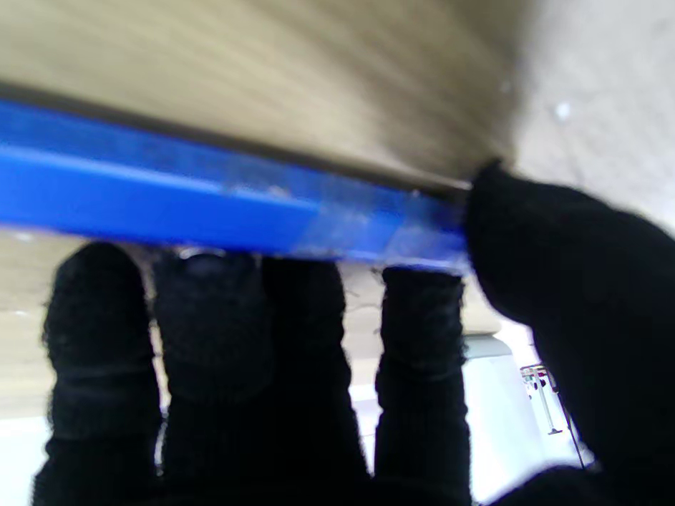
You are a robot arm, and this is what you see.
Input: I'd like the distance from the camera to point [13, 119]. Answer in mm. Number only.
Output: 44
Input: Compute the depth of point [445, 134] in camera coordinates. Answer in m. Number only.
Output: 0.061
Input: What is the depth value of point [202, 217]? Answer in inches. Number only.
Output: 2.5
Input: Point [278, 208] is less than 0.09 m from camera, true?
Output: Yes
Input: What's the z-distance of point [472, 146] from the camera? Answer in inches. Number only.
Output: 2.6
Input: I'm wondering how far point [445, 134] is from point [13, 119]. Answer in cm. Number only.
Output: 5.8
